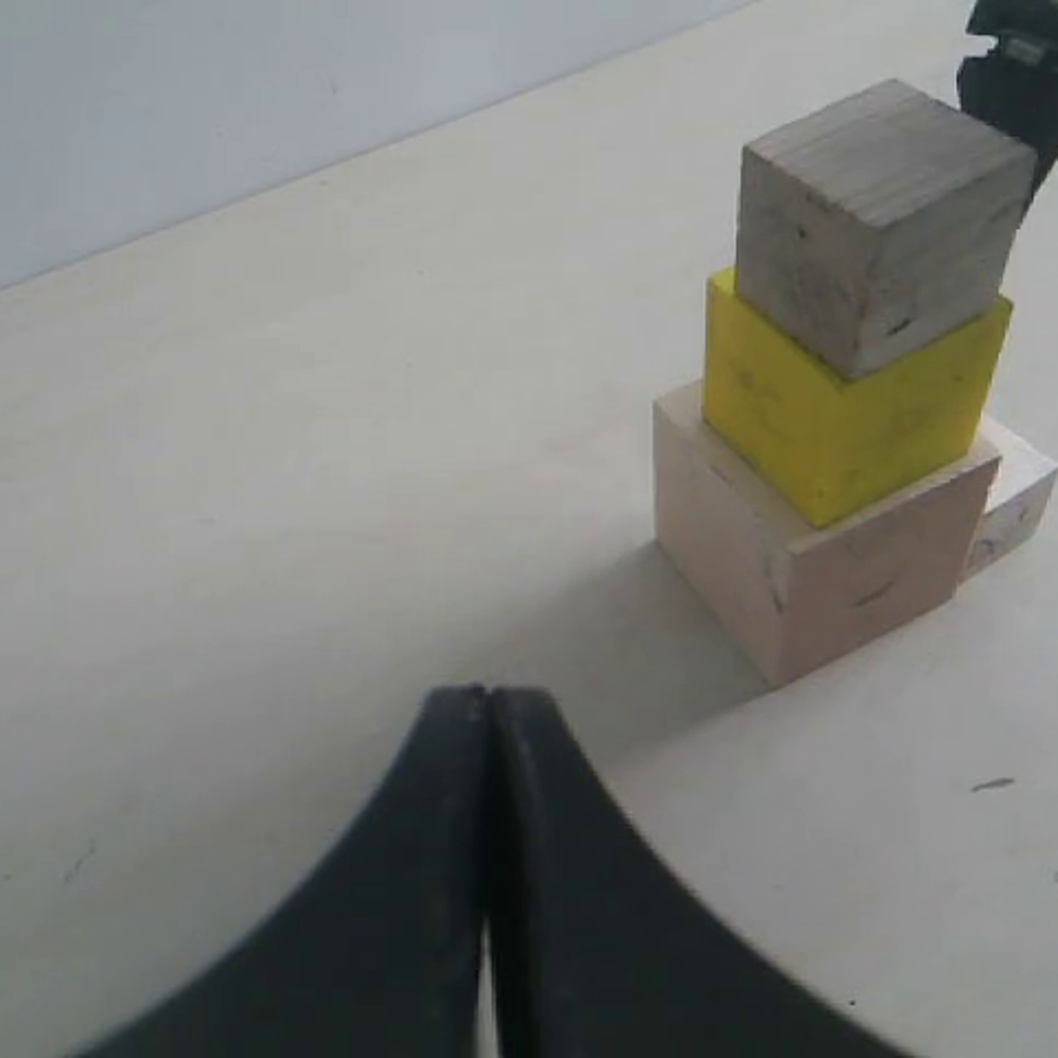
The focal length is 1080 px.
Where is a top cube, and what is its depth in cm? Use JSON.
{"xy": [880, 214], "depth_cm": 25.2}
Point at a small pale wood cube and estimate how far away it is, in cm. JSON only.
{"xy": [803, 594], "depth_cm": 34.5}
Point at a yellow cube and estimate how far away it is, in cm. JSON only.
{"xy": [836, 441], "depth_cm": 30.2}
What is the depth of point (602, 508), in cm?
44.9
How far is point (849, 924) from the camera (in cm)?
33.0
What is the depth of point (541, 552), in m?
0.437
